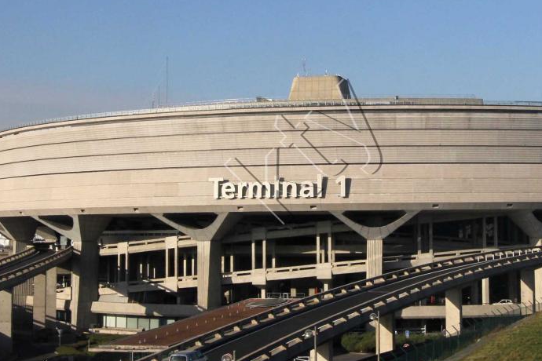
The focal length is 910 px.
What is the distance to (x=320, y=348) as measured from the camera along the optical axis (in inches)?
2170

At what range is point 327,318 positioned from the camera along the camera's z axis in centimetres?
5758

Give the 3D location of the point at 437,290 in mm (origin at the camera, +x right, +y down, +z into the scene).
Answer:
(12576, 8316, 68431)

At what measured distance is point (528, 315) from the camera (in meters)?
74.2

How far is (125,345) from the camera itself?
5853 cm

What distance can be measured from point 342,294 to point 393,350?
23.6 ft

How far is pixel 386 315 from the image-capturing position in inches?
2478

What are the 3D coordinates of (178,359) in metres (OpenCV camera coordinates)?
(-4.45, 8.70, 44.77)

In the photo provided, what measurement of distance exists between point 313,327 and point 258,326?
22.3 feet

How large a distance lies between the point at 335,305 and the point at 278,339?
50.7 feet

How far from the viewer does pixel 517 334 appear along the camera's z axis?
52.1 metres

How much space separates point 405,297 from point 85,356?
101 feet

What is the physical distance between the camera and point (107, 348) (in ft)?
196

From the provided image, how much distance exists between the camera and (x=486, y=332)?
6093cm

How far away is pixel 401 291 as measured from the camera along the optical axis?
2547 inches

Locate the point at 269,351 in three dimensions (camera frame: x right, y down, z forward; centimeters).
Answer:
(-8, 858, 4591)

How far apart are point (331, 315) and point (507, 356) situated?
59.8 feet
